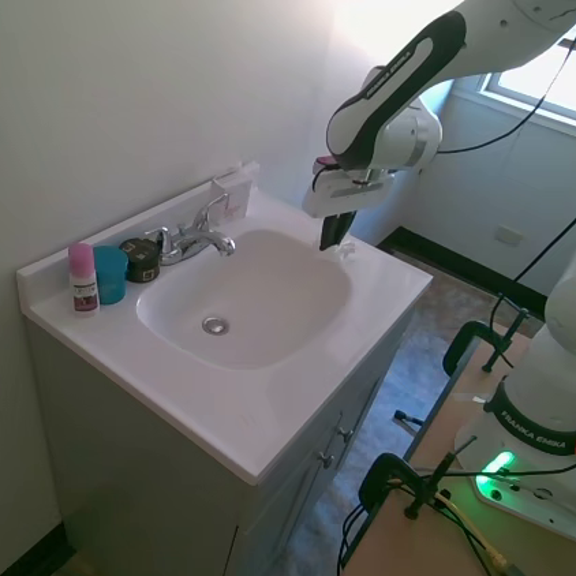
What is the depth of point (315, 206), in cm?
94.1
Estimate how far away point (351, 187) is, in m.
0.967
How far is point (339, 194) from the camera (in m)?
0.959
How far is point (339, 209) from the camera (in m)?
0.983
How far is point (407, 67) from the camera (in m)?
0.689
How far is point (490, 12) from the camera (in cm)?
61.6
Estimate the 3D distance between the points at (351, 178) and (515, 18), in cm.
37.1
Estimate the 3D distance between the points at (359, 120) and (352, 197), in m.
0.232
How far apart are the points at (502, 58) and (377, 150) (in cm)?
19.4
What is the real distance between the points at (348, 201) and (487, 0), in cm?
40.3
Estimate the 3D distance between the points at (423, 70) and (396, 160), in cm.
15.9
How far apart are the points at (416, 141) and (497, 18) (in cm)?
20.6
